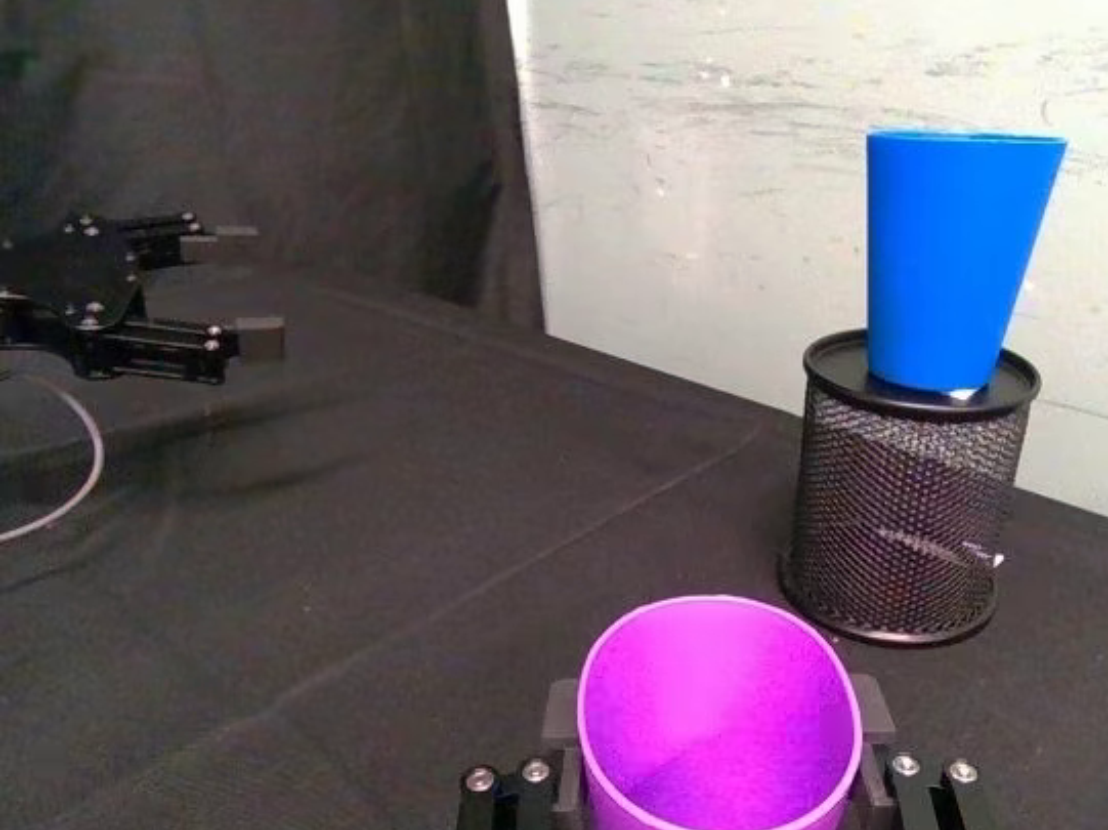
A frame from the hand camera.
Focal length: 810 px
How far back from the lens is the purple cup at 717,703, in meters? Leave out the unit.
0.171
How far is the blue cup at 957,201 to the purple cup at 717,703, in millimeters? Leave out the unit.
171
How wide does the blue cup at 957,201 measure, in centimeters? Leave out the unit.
5.0
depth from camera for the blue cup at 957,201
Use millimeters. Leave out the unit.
247
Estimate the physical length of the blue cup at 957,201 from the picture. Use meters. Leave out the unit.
0.084
